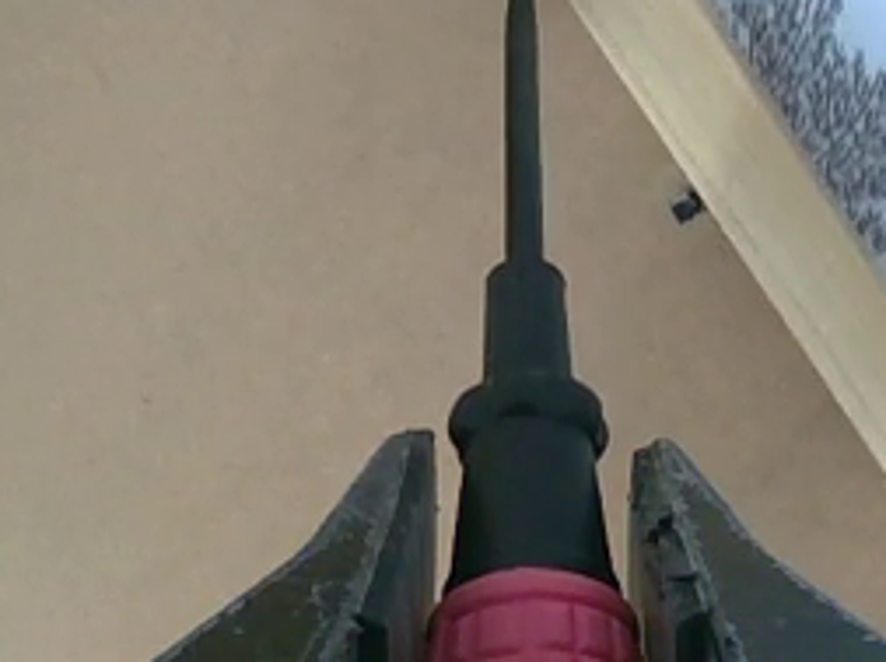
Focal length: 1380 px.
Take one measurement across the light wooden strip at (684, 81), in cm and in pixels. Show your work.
Real size ~ 1.5 cm
Endpoints: (645, 107), (730, 51)
Size in the image = sqrt((730 - 645)**2 + (107 - 51)**2) = 102 px
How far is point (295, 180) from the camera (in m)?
0.223
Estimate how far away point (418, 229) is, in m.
0.224
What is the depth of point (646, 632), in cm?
11.9
